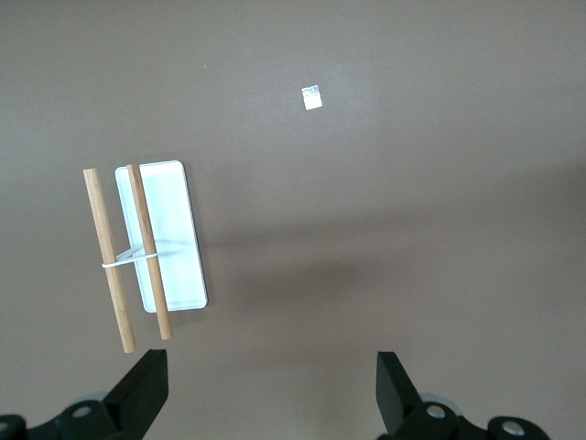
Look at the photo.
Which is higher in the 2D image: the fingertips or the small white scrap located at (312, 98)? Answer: the small white scrap located at (312, 98)
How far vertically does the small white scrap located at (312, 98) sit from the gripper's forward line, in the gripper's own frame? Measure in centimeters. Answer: up by 21.5 centimetres
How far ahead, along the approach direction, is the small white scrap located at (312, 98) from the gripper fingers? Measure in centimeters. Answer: approx. 38.1 centimetres
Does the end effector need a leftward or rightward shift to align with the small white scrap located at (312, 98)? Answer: right
